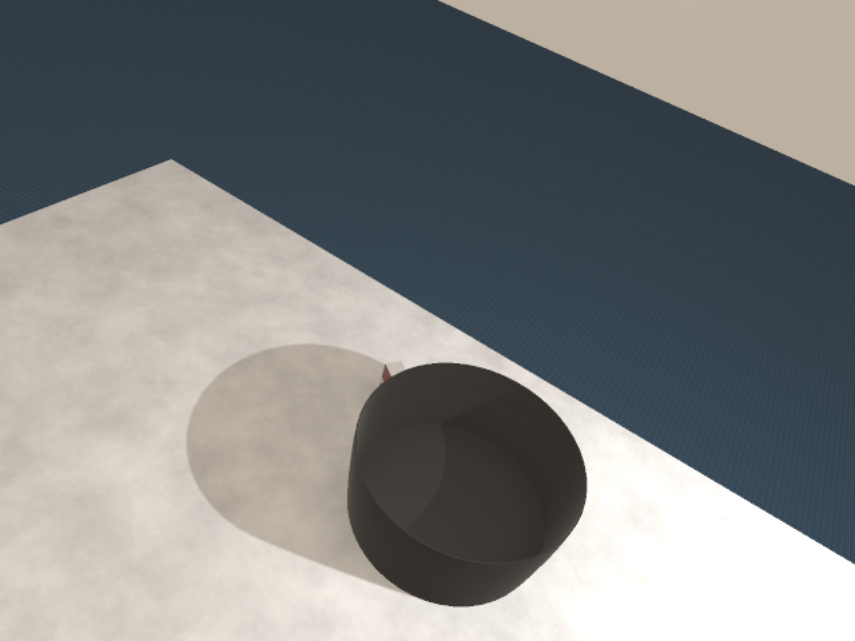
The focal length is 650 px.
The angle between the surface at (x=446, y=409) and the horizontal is 84 deg.
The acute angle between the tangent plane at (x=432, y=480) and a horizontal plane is 0 deg.
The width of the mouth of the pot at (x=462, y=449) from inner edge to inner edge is 22.2 cm.
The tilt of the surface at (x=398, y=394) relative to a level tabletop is 86 deg.
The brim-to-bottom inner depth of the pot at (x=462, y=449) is 9.4 cm.
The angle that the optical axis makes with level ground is 41 deg.
